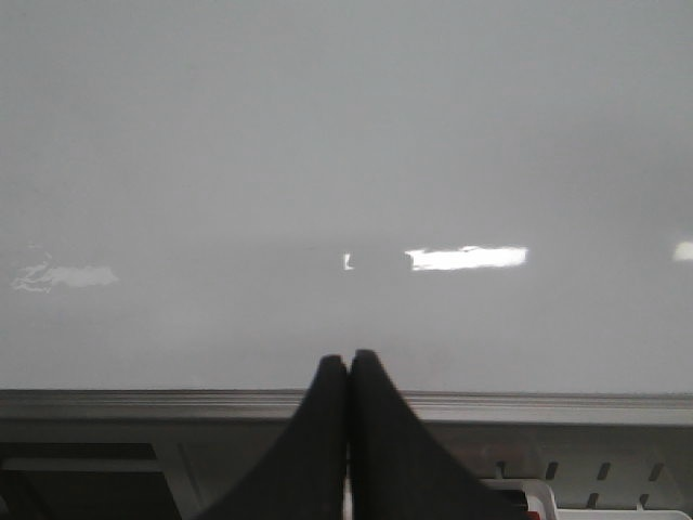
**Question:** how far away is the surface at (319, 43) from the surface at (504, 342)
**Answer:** They're about 21.2 cm apart.

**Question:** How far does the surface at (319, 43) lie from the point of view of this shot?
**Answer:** Estimated at 32.3 cm.

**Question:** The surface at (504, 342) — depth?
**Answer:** 32.0 cm from the camera.

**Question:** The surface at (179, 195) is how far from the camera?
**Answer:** 33.2 cm, roughly.

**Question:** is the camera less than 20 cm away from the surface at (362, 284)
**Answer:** No

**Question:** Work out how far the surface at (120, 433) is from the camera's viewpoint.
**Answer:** Looks like 35.3 cm.

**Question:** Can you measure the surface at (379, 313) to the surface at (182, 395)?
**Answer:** It's about 13.3 cm.

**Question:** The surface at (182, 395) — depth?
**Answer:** I'd say 33.2 cm.

